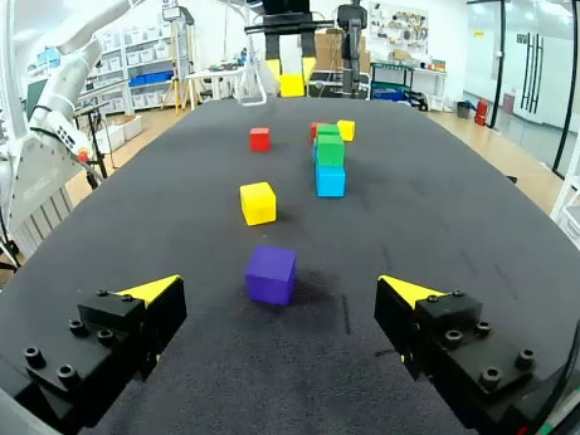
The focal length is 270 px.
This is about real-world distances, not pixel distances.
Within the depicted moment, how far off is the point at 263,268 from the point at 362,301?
3.10 inches

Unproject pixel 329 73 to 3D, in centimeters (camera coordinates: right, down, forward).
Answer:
(59.4, -214.8, 354.1)

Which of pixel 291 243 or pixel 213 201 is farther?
pixel 213 201

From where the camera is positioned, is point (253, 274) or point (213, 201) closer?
point (253, 274)

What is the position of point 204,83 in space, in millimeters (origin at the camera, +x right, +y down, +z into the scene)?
(-1349, -2064, 3616)

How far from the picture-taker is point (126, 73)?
3626 millimetres

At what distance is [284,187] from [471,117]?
16.860 feet

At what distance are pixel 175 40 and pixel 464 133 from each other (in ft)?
15.369

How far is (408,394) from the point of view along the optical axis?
12.4 centimetres

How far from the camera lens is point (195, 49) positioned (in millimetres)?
3751

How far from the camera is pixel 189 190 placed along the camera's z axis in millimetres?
323

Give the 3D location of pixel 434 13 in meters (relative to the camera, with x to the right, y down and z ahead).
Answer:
(2.657, -3.575, 3.171)

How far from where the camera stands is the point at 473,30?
3067mm

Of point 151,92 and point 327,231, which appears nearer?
point 327,231

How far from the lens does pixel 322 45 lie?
356.4 centimetres

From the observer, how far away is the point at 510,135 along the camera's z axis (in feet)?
10.091

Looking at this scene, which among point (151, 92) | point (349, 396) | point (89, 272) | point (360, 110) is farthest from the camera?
point (151, 92)

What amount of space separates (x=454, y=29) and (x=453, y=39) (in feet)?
0.697

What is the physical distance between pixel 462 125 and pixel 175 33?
15.992ft

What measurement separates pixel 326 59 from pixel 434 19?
2327mm

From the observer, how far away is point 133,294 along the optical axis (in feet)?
0.254

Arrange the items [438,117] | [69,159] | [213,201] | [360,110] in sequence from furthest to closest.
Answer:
[438,117]
[360,110]
[69,159]
[213,201]

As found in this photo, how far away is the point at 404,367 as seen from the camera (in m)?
0.141
